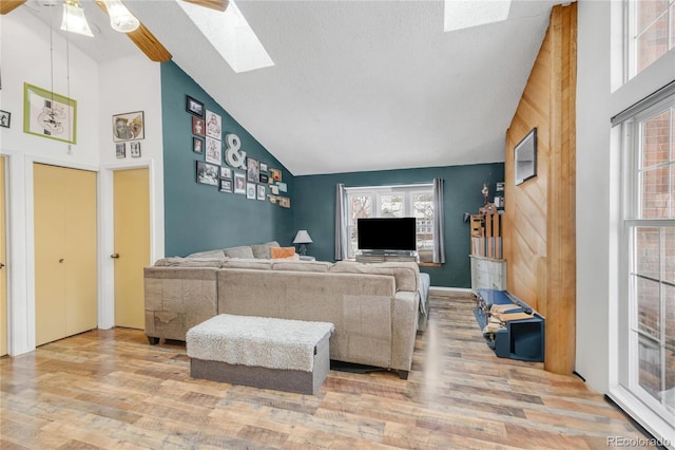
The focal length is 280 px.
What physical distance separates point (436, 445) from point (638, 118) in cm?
230

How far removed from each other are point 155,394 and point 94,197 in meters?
2.69

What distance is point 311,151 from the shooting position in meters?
5.25

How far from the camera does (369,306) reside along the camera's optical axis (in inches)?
89.9

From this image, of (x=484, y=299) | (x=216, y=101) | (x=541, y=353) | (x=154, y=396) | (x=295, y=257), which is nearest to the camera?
(x=154, y=396)

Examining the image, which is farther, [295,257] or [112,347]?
[295,257]

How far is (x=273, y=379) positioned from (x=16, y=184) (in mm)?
3110

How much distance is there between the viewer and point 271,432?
1.67 m

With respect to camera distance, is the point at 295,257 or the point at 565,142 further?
the point at 295,257

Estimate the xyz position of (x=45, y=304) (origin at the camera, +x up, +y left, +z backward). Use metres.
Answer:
(-0.85, 3.11, -3.04)

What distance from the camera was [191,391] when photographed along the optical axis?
2.10 m

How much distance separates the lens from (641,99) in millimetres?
1656

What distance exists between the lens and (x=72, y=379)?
2.28m

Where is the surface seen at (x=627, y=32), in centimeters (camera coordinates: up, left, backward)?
(126, -190, -187)

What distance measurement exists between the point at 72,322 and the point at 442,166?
591 cm

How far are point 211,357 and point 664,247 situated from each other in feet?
10.0

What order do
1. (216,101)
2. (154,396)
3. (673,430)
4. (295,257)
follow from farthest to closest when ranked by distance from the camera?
(295,257), (216,101), (154,396), (673,430)

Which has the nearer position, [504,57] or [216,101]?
[504,57]

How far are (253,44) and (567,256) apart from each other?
3.82m

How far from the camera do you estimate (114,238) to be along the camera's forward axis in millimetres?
3584

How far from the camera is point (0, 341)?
271 cm

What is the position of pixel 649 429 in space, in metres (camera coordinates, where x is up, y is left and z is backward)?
(-1.14, -1.74, -1.59)

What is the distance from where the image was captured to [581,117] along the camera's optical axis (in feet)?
7.31
